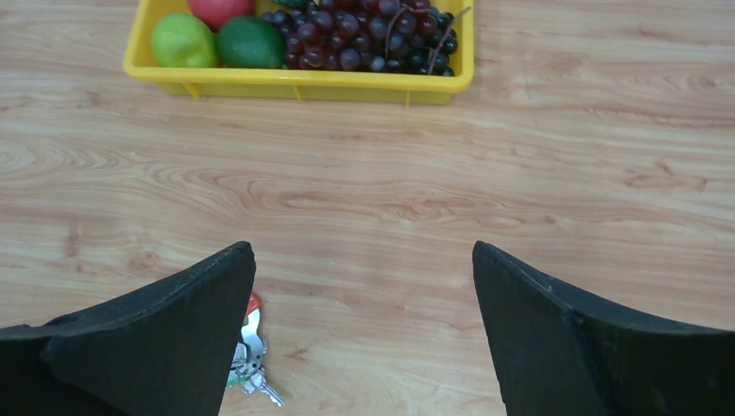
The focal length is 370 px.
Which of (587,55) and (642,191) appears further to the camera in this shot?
(587,55)

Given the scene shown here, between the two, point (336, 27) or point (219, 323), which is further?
point (336, 27)

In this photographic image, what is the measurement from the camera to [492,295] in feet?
0.41

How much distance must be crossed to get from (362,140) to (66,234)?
0.35 meters

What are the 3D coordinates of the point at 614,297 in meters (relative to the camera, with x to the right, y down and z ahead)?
(0.250, 0.091, 0.367)

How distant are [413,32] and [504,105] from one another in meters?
0.14

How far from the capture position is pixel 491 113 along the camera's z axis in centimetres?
42.6

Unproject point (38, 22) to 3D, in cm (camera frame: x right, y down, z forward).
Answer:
(-43.5, -24.4, 49.3)

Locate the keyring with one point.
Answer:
(248, 346)

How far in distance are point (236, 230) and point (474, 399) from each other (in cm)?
29.4

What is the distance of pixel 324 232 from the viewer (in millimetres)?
399

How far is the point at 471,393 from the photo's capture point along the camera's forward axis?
0.35 m

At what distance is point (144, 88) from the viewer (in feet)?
1.50

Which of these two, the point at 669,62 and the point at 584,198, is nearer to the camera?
the point at 584,198

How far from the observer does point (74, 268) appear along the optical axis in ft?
1.32

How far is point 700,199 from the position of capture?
1.272ft

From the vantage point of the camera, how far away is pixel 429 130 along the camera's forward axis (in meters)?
0.42
